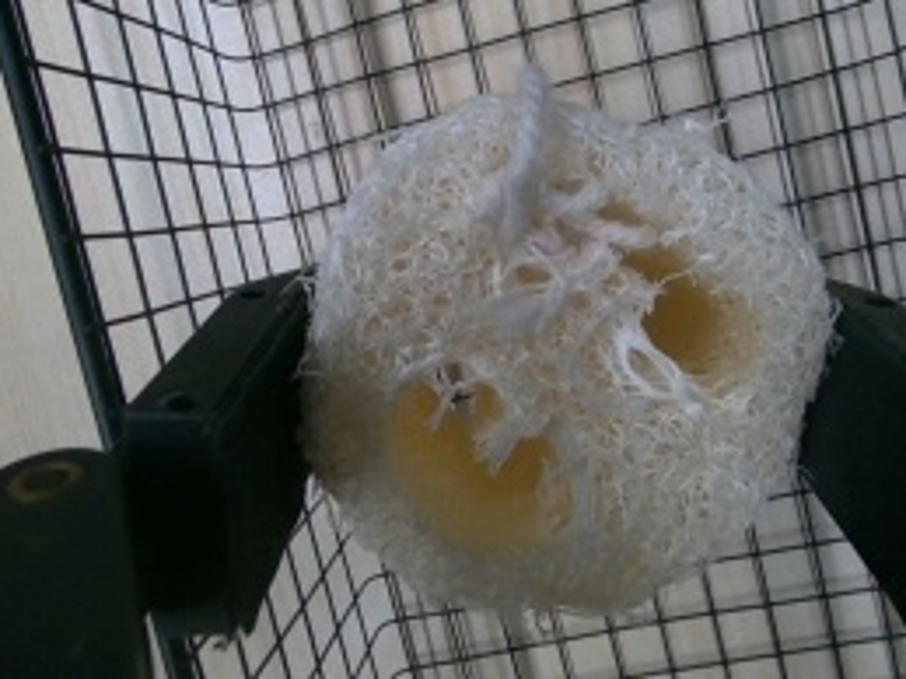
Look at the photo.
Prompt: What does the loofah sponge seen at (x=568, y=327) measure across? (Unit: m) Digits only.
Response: 0.051

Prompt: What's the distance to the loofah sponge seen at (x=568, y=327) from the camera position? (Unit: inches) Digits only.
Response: 2.7

